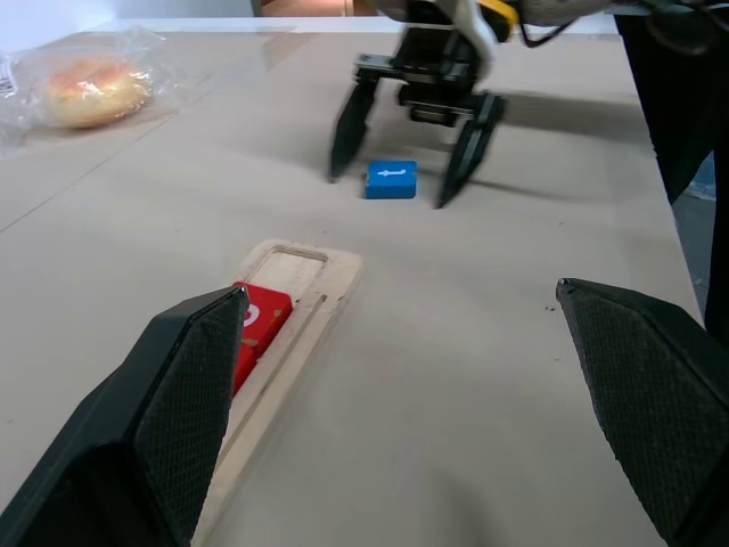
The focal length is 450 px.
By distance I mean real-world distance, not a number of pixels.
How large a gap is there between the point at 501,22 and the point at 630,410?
26.8cm

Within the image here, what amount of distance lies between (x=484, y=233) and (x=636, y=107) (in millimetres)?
225

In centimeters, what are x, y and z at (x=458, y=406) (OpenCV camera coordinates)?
(3.4, 4.9, 16.6)

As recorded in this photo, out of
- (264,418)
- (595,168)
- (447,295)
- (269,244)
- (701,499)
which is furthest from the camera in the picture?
(595,168)

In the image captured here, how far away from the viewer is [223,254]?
24.7 centimetres

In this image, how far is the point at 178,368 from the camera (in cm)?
6.6

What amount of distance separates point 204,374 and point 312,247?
0.169 metres

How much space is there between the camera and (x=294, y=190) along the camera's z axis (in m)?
0.290

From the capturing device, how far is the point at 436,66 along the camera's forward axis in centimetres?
25.8

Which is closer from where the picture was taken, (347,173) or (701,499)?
(701,499)

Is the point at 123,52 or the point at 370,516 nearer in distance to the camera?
the point at 370,516

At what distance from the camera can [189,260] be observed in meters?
0.245

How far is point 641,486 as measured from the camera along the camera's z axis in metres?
0.073

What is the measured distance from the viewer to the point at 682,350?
0.213ft

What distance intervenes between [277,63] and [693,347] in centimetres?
52.7

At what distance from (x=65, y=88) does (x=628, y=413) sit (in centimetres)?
46.0

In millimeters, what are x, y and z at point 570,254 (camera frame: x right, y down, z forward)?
(105, -10, 228)

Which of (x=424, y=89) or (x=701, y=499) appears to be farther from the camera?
(x=424, y=89)

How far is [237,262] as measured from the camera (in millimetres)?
242

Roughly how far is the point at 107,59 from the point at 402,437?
1.433 feet

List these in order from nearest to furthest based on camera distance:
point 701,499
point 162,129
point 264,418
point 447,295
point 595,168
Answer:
point 701,499 < point 264,418 < point 447,295 < point 595,168 < point 162,129

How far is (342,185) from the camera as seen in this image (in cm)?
29.2

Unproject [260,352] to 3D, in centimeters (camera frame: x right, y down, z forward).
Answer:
(-4.4, 3.3, 18.6)
